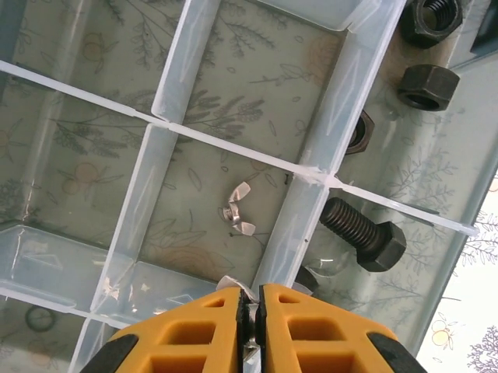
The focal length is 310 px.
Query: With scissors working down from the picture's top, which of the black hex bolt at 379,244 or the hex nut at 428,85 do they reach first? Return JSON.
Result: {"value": "the hex nut"}
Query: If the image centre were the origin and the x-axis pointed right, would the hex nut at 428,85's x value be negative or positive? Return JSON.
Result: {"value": "positive"}
